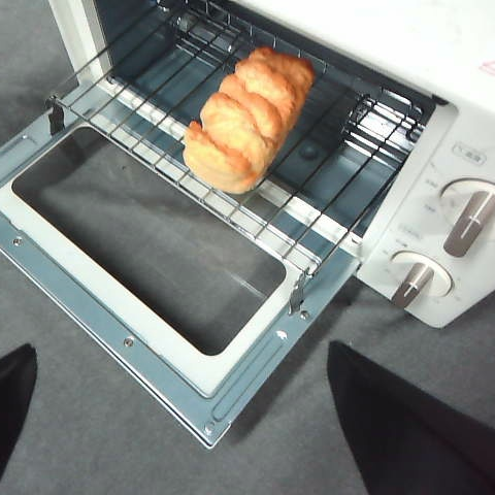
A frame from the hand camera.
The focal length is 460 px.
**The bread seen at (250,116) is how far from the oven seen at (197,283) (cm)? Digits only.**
14.1

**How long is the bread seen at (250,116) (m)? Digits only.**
0.101

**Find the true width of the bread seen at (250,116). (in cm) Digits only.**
5.7

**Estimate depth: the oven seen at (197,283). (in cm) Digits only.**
38.0

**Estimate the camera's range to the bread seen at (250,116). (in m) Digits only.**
0.307

